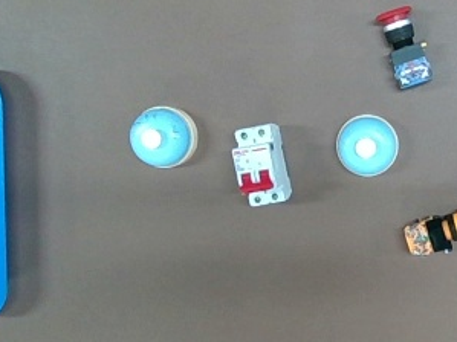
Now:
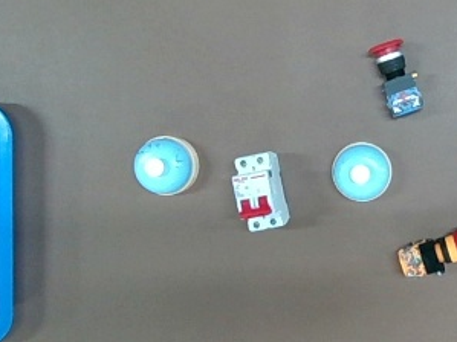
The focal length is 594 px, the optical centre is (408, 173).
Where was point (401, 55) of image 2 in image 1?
[409, 23]
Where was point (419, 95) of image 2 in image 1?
[428, 66]
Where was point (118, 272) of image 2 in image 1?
[115, 246]
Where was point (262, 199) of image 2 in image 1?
[263, 173]
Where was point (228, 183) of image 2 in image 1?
[228, 156]
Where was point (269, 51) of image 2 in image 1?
[271, 17]
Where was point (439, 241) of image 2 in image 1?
[447, 219]
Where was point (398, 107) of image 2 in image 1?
[405, 78]
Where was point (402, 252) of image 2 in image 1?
[408, 229]
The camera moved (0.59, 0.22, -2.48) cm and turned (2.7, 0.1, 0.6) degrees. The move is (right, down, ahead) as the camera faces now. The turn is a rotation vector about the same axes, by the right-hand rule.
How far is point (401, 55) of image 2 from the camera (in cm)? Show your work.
Match in image 1: (409, 23)
Lens distortion: small
Without the rotation = (409, 23) rotated by (-2.7, -0.1, -0.6) degrees = (407, 52)
Shift in x = 407 − 401 = 6 px, too small to triangulate
Depth ≈ 61.2 cm
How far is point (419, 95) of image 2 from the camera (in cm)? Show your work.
Match in image 1: (428, 66)
Lens distortion: small
Without the rotation = (428, 66) rotated by (-2.7, -0.1, -0.6) degrees = (426, 94)
Shift in x = 426 − 419 = 7 px, too small to triangulate
Depth ≈ 61.6 cm
